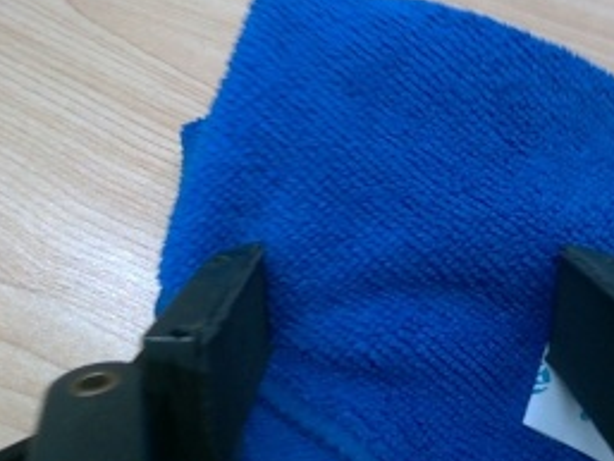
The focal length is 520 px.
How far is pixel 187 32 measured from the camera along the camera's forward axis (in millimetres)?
189

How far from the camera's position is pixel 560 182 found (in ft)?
0.31

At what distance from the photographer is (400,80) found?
0.324ft

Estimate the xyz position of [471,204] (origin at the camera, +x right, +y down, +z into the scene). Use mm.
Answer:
(31, -5, 95)

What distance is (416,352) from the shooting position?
0.10 metres

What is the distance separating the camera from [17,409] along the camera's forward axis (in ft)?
0.41

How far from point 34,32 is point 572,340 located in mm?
197

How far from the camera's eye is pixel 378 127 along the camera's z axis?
100 millimetres

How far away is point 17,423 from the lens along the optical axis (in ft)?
0.40

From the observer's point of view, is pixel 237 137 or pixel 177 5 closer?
pixel 237 137

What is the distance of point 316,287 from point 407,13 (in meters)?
0.06

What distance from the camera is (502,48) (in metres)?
0.10

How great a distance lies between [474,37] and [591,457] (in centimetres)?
8.1

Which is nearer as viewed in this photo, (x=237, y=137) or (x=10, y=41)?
(x=237, y=137)

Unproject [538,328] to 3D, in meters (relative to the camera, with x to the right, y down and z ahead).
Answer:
(0.045, 0.019, 0.095)

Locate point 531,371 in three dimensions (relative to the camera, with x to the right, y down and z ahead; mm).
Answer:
(43, 27, 94)

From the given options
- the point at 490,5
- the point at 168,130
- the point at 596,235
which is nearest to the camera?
the point at 596,235

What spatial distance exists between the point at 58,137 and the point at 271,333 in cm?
10.4

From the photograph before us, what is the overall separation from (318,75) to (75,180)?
89 mm

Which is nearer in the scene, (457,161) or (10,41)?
(457,161)

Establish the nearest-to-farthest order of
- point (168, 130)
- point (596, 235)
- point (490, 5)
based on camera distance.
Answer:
point (596, 235), point (168, 130), point (490, 5)

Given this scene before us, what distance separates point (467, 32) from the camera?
0.10 m

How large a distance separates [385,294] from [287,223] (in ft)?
0.08
